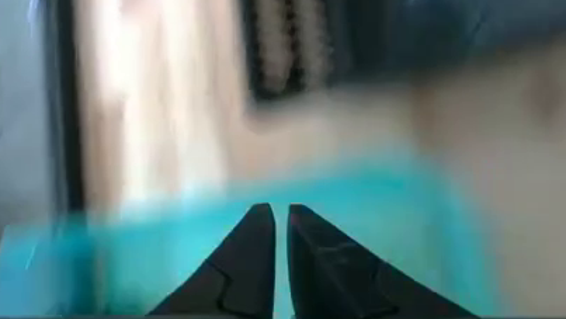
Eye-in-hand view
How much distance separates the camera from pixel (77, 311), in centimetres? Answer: 28.2 cm
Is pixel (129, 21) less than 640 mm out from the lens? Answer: yes
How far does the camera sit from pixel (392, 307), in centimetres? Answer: 6.3 cm
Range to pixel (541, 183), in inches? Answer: 6.3 in
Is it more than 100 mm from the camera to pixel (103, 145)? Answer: yes
